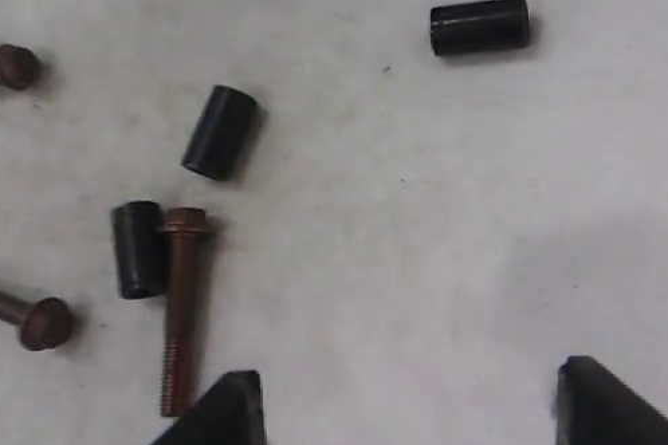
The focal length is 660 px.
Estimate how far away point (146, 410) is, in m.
0.236
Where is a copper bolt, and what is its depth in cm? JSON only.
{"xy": [15, 67], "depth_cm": 27.1}
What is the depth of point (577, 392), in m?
0.106
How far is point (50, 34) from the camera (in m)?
0.284
